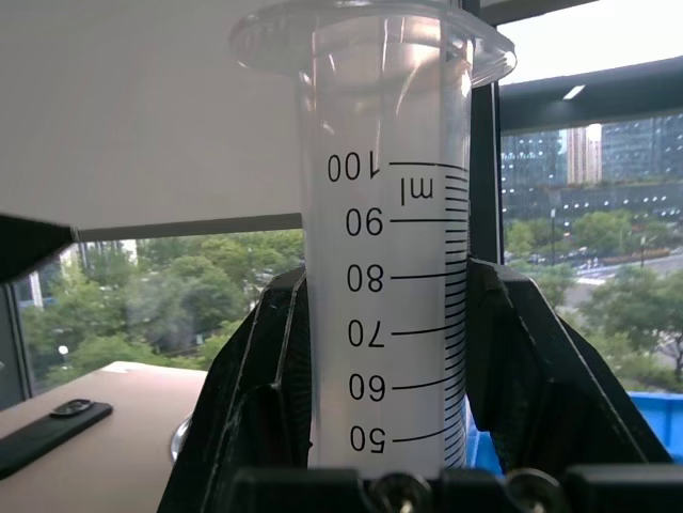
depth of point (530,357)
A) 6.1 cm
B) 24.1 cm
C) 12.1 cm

A

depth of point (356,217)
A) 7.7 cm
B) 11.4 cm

A

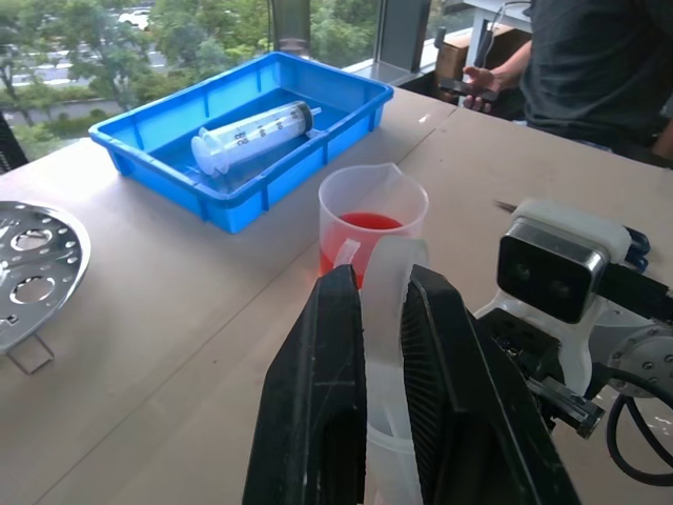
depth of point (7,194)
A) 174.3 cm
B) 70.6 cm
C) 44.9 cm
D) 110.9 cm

C

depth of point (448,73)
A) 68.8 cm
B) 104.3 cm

B

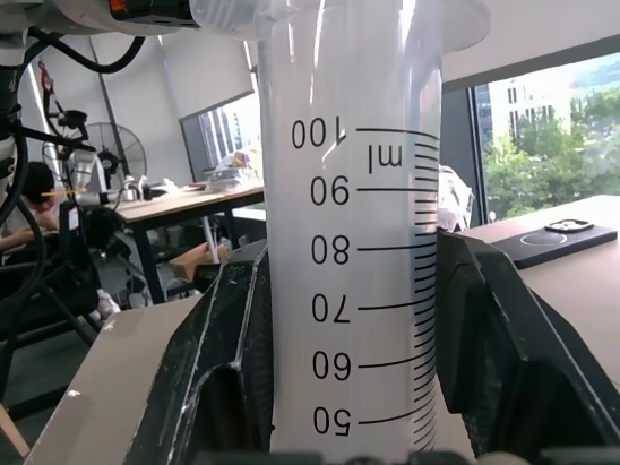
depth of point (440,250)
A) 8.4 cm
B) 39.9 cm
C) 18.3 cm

A

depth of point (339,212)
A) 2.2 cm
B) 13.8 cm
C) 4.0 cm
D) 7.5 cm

D

